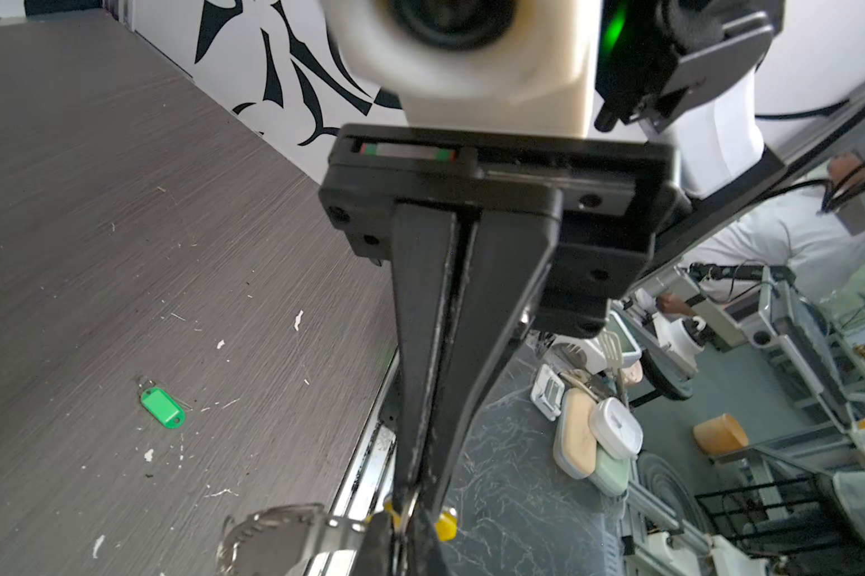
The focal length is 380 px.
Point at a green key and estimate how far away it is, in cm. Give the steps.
Position in the image: (159, 403)
Endpoints: (145, 389), (180, 424)
Size in the image = √((180 - 145)² + (424 - 389)²) = 49 px
Physical size ≈ 5.1 cm
Distance from the camera = focal length × physical size / size in the image = 380 × 5.1 / 49 = 39.6 cm
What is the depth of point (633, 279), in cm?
11.9
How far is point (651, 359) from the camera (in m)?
1.326
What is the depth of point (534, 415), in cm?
70.0
